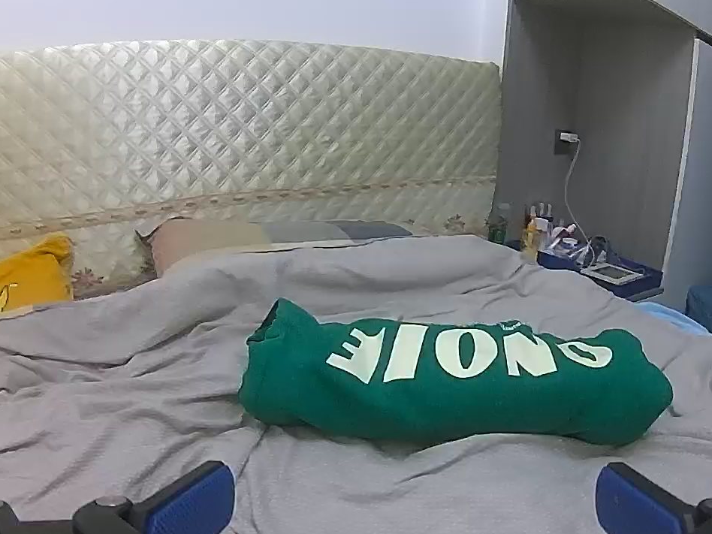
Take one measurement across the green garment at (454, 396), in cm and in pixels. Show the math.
Real span ≈ 14.5 cm
Edges: (451, 440), (461, 327)
Apparent span = √((461 - 451)² + (440 - 327)²) = 113 px
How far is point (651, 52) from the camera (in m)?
1.513
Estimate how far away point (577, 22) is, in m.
1.636
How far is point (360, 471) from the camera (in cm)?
62.1
